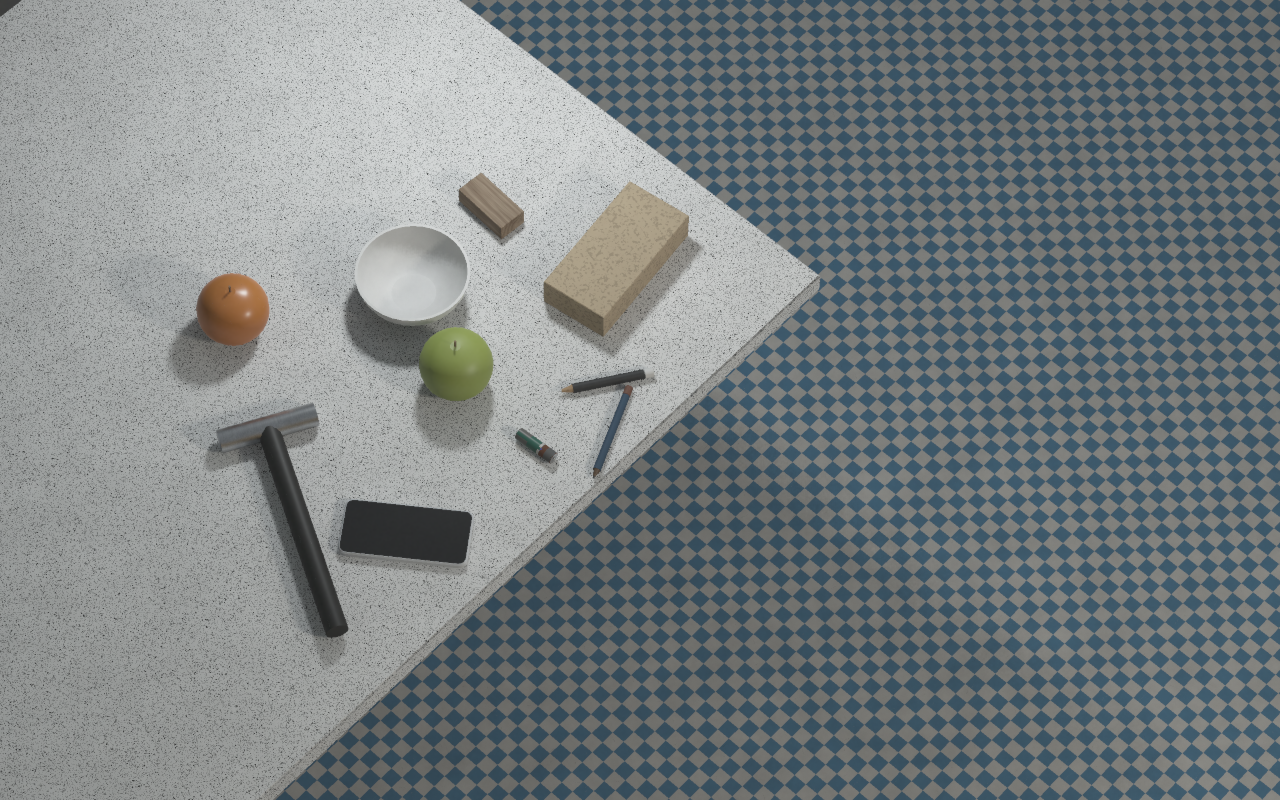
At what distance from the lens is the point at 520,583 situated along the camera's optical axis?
14.904 feet

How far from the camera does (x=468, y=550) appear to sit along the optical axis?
3.81 metres

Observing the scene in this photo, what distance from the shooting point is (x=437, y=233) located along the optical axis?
3.97 metres

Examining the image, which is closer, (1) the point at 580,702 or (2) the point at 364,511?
(2) the point at 364,511

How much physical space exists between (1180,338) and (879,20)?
2.139ft

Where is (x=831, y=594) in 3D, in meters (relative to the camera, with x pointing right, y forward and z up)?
(0.246, 4.543, -0.250)

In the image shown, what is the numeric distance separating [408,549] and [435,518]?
0.05 metres

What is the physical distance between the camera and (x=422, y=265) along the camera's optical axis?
3.99 meters

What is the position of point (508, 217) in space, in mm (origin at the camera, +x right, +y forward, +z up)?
(-149, 4009, 207)

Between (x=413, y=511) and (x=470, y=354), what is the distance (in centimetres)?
18.3

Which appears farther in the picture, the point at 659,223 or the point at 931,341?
the point at 931,341

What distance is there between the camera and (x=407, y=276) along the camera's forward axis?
157.03 inches

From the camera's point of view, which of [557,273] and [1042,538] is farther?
[1042,538]

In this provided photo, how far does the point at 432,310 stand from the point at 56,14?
61.2cm

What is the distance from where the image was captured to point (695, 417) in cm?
467.4

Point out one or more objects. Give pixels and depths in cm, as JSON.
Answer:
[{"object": "hammer", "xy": [292, 500], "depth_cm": 381.4}, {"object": "pen", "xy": [612, 430], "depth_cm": 388.5}]

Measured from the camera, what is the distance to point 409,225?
3.97m

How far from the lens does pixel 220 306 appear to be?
388.5 centimetres
